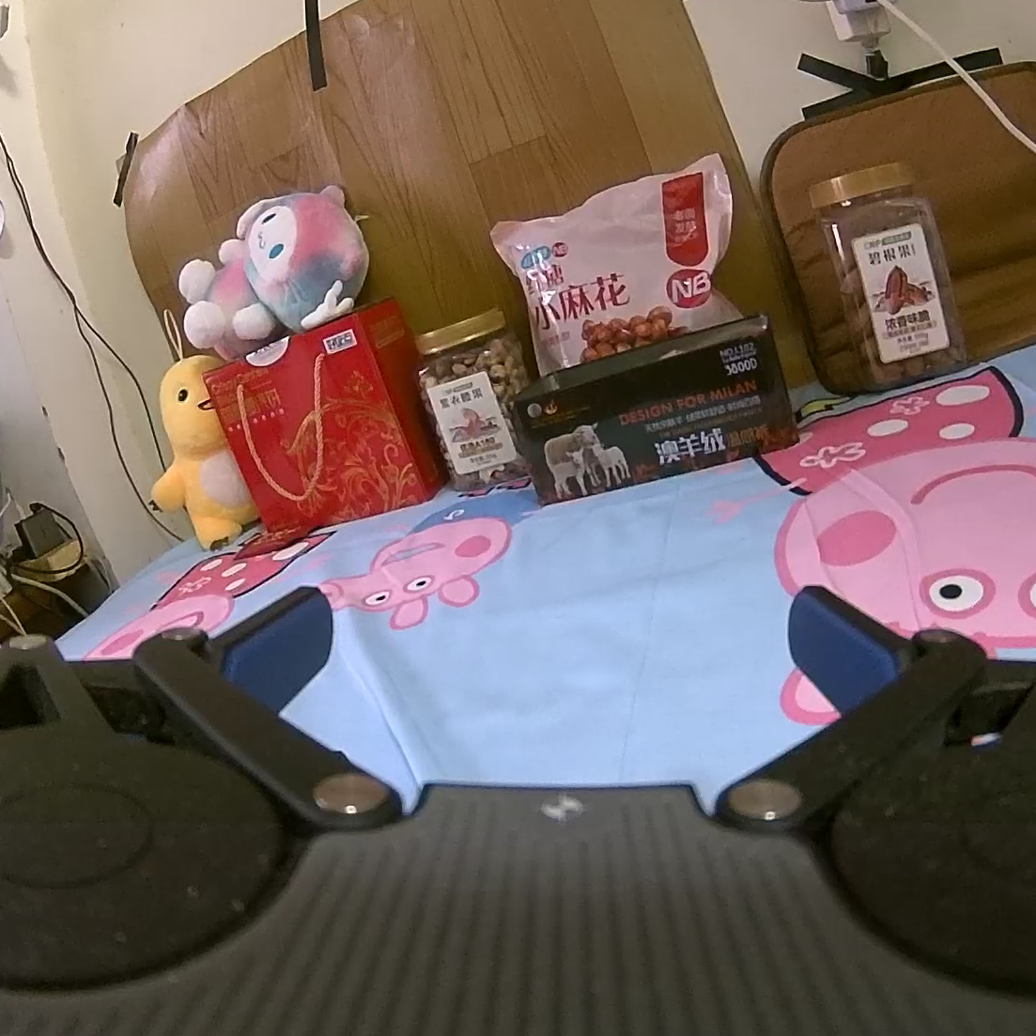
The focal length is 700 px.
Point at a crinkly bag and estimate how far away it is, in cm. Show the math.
Position in the image: (614, 274)
Endpoints: (526, 300), (729, 235)
Span in pixels = sqrt((729 - 526)**2 + (300 - 235)**2) = 213 px
Actual span ~ 20.1 cm
Distance from the camera = focal length * actual span / span in pixels = 700 * 20.1 / 213 = 66.1 cm
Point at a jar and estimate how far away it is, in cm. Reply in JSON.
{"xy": [881, 232], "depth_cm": 47.0}
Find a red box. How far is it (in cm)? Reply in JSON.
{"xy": [322, 419], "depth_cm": 65.4}
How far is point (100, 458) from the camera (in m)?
0.840
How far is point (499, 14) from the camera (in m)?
0.630
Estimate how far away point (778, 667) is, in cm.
25.6
